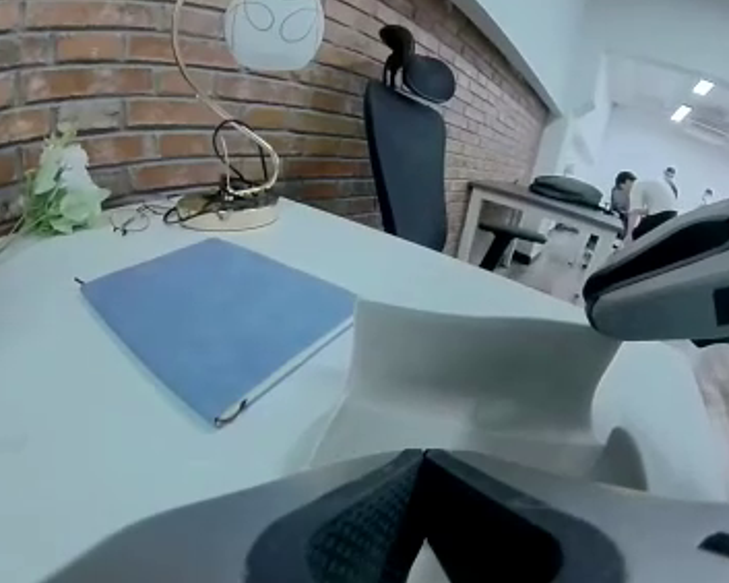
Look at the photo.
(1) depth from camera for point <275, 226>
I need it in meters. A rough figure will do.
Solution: approx. 0.45 m
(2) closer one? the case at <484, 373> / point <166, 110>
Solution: the case at <484, 373>
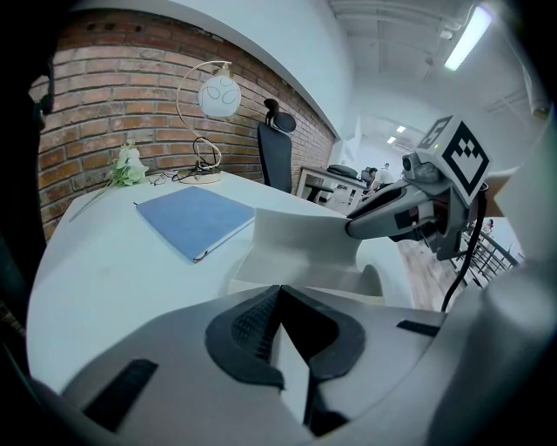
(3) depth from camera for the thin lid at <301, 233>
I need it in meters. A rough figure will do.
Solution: approx. 0.16 m
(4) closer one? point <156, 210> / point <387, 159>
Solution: point <156, 210>
